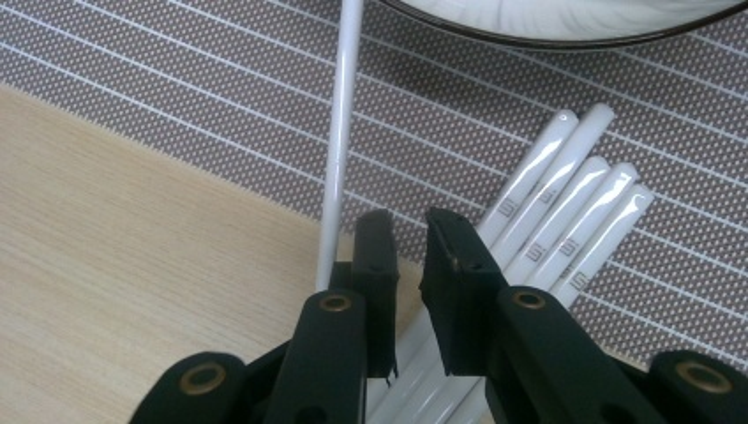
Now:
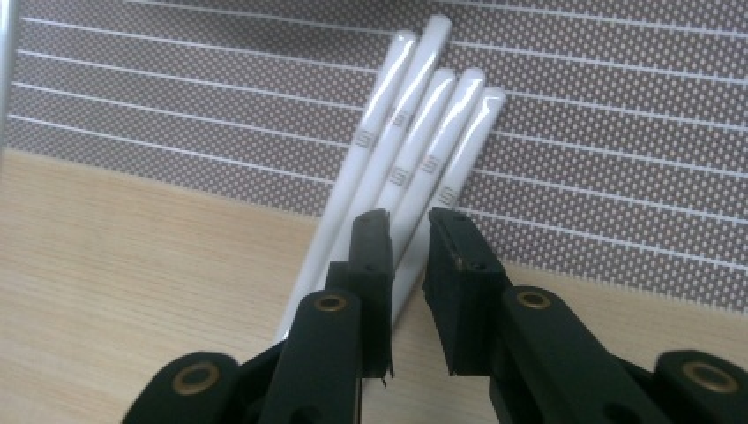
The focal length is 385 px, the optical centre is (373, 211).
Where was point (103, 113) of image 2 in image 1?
[215, 112]
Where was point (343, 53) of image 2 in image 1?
[492, 114]
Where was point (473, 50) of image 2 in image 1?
[622, 143]
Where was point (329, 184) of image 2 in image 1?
hidden
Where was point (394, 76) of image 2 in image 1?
[549, 154]
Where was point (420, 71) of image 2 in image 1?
[576, 155]
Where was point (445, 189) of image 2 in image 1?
[578, 274]
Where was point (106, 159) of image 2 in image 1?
[208, 162]
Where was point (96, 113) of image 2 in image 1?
[206, 111]
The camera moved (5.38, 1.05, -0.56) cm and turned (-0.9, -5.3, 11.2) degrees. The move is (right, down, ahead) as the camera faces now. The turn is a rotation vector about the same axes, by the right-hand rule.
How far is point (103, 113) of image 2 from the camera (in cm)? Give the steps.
In image 1: (215, 112)
Lens distortion: small
Without the rotation = (215, 112) rotated by (0.9, 5.3, -11.2) degrees = (238, 137)
Shift in x = 238 - 103 = 135 px
Pixels from centre = 238 - 373 = -135 px
Depth = (focal length × move right - pixels from centre × move ahead) / shift = (385 × 5.38 - (-135) × (-0.56)) / 135 = (2071.3 - 75.6) / 135 = 1995.7 / 135 = 14.8 cm
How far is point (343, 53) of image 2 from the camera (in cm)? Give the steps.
In image 1: (492, 114)
Lens distortion: small
Without the rotation = (492, 114) rotated by (0.9, 5.3, -11.2) degrees = (510, 79)
Shift in x = 510 - 343 = 167 px
Pixels from centre = 510 - 373 = 137 px
Depth = (focal length × move right - pixels from centre × move ahead) / shift = (385 × 5.38 - 137 × (-0.56)) / 167 = (2071.3 - (-76.72)) / 167 = 2148.02 / 167 = 12.9 cm
